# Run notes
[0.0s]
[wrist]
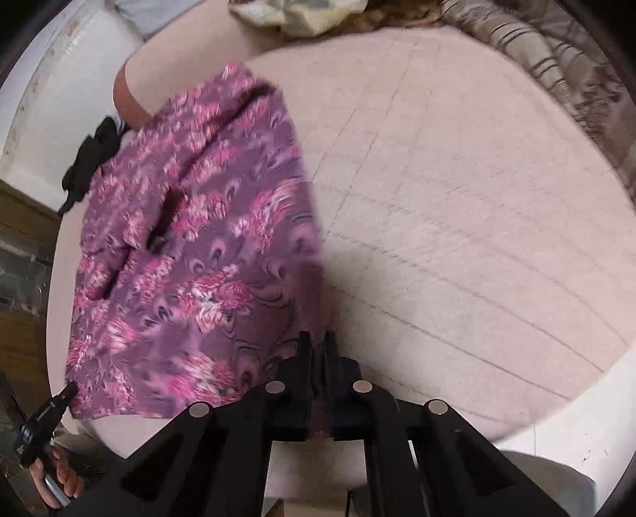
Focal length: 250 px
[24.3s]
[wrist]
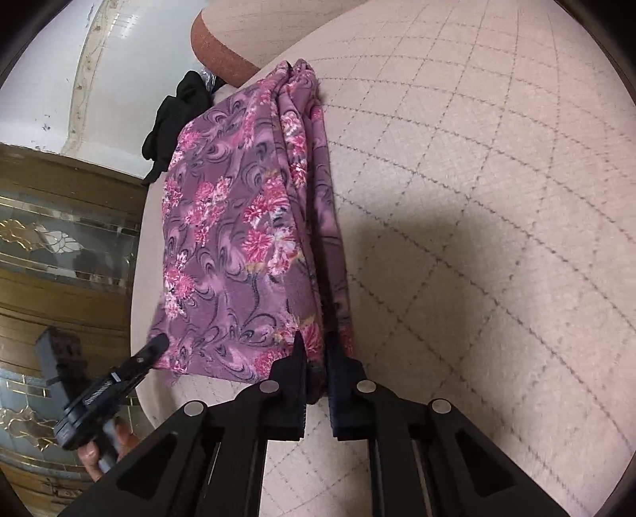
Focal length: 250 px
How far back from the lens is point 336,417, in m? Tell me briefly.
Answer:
It's roughly 0.074 m from the lens.
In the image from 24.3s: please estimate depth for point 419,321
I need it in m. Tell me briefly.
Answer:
The depth is 0.121 m.
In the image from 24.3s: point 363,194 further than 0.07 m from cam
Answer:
Yes
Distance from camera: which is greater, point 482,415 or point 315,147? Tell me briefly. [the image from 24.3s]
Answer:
Probably point 315,147.
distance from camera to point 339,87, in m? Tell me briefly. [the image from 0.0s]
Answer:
It's roughly 0.221 m from the lens.
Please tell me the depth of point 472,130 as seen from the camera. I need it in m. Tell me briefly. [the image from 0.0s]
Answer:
The depth is 0.151 m.
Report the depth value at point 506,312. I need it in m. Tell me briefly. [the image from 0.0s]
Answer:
About 0.112 m.
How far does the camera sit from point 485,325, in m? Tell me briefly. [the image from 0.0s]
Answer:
It's roughly 0.115 m from the lens.
